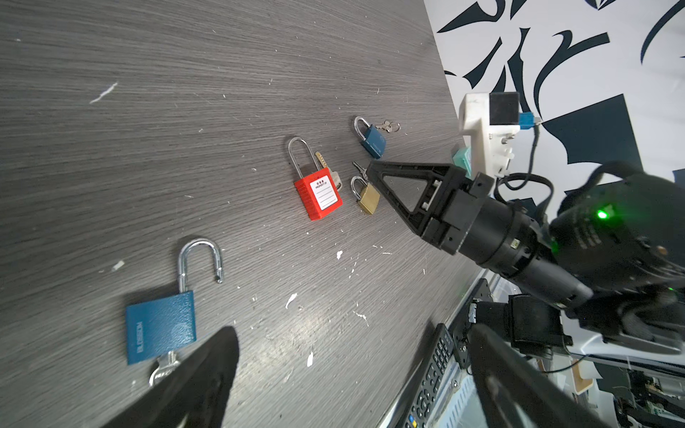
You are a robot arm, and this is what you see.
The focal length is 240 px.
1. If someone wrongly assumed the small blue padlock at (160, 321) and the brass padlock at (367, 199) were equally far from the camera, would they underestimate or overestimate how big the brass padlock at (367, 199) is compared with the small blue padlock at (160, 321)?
underestimate
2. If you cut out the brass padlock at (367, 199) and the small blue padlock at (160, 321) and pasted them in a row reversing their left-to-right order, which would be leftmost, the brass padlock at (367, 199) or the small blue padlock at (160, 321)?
the brass padlock
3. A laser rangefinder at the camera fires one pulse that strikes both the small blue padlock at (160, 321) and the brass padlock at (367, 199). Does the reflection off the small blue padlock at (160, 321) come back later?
no
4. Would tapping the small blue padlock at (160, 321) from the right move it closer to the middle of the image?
no
